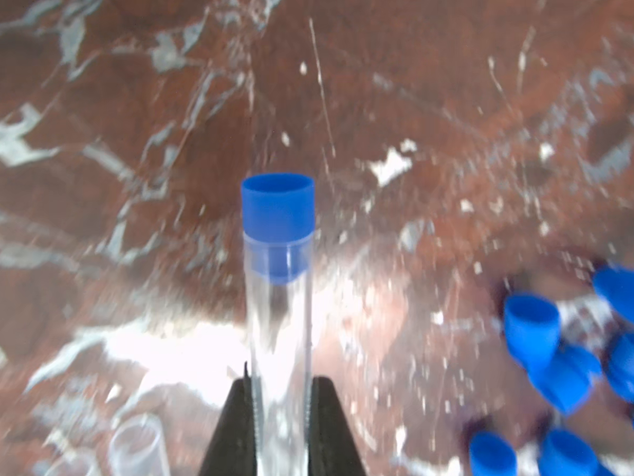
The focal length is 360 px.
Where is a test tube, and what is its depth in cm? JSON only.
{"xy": [139, 465], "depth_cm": 12.2}
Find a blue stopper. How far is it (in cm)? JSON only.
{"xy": [492, 454], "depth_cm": 13.1}
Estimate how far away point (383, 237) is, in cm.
11.4
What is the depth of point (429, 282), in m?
0.12
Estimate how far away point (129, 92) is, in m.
0.09
